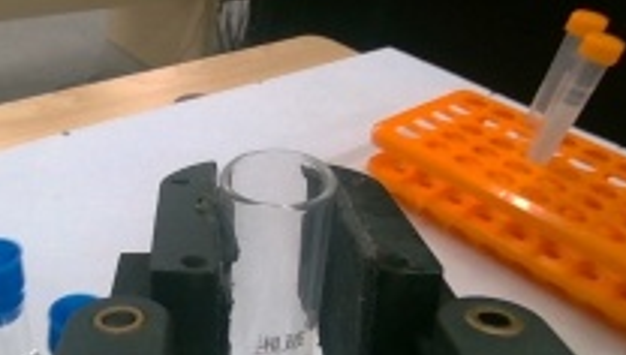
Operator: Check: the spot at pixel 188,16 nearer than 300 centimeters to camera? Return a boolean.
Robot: true
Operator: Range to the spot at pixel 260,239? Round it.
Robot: 0.09 meters
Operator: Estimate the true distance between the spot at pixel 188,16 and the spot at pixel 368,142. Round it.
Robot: 1.59 meters
